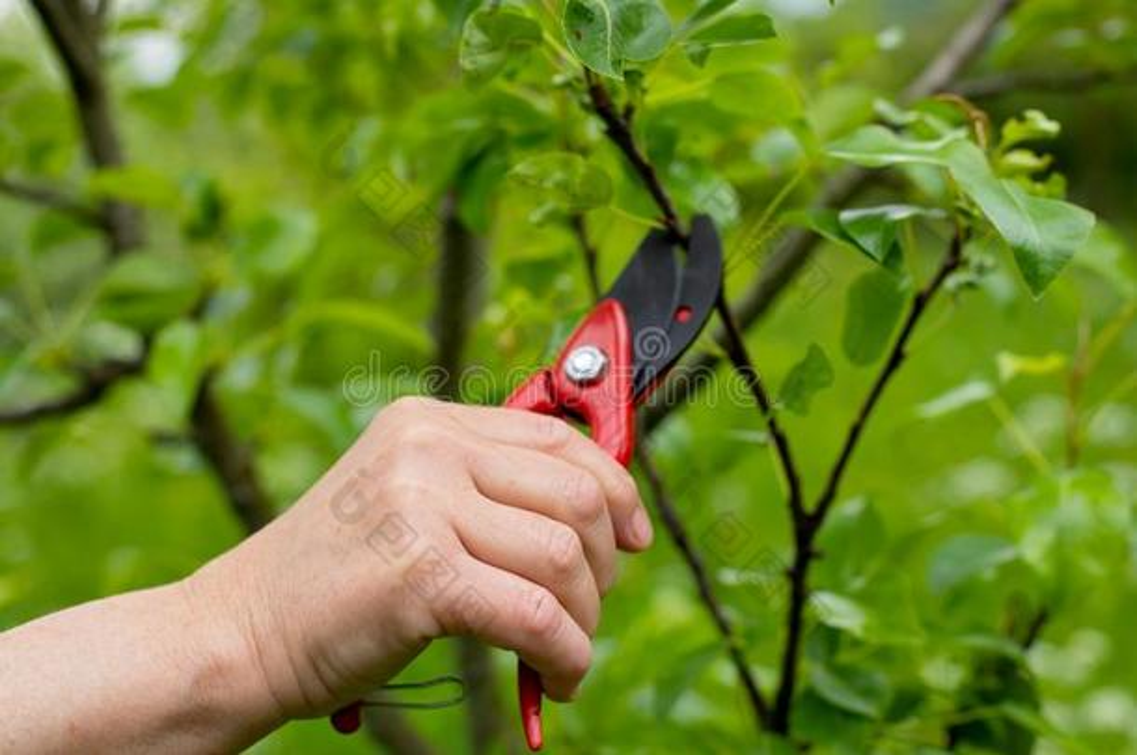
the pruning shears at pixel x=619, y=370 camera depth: 63.1 centimetres
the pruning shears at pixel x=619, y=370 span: 18.9 centimetres
